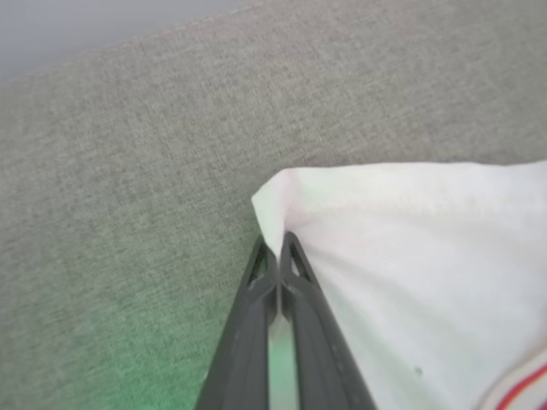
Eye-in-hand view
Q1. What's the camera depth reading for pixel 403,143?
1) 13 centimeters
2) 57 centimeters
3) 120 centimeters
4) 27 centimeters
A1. 1) 13 centimeters

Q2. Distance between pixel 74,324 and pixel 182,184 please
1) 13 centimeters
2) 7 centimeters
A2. 2) 7 centimeters

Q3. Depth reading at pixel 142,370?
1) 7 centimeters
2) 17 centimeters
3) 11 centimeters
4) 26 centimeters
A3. 3) 11 centimeters

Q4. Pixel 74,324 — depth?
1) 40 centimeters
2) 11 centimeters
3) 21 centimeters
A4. 2) 11 centimeters

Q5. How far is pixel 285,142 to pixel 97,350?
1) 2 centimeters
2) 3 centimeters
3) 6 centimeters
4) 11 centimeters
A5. 4) 11 centimeters

